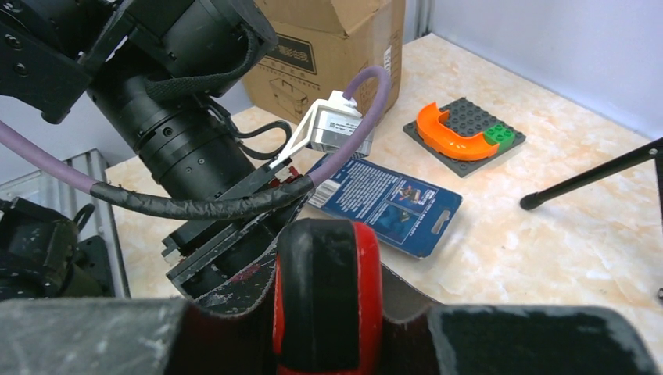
Distance of point column 402, row 180 from the lens in inches?
Answer: 17.2 inches
I want to know how far point column 19, row 125 is from the camera. [inches]
Answer: 20.0 inches
Taking depth into account, what's the distance between point column 426, row 248 and point column 19, row 125 in inches?
Answer: 24.2 inches
Work out whether point column 497, row 124 or point column 252, row 238 is the more distant one.
Answer: point column 497, row 124
Which is the more distant of point column 426, row 248 and point column 194, row 266?
Answer: point column 426, row 248
What's the distance to point column 642, row 90 from the camera position in inches?
Answer: 19.3 inches
